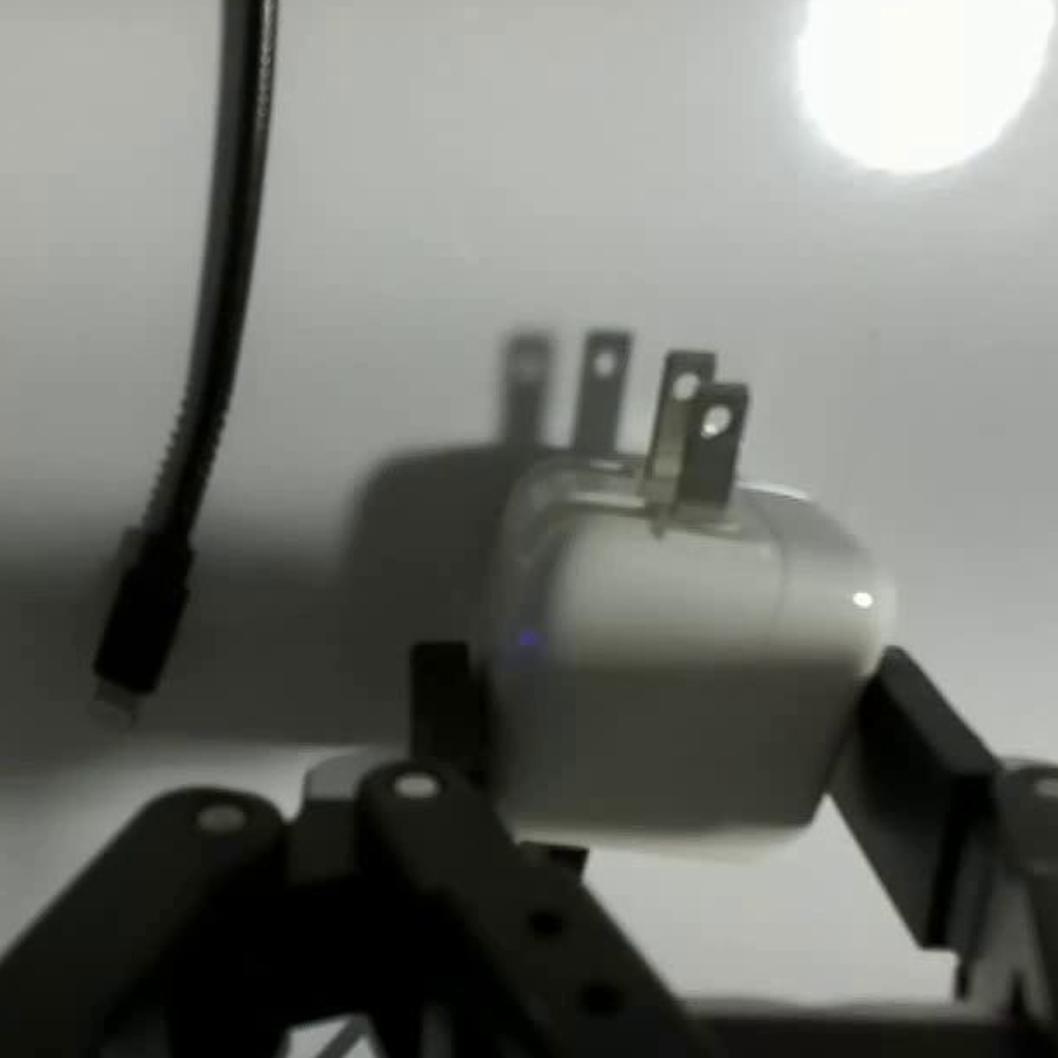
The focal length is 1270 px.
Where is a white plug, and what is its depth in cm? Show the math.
Location: (687, 630)
Endpoints: (648, 848), (729, 383)
Apparent size = sqrt((729 - 648)^2 + (848 - 383)^2) = 472 px
Real size: about 5.7 cm
Depth = focal length * real size / apparent size = 1270 * 5.7 / 472 = 15.3 cm
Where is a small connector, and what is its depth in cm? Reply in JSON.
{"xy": [155, 578], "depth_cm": 15.8}
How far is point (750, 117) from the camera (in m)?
0.157
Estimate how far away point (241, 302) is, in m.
0.150
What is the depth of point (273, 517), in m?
0.164
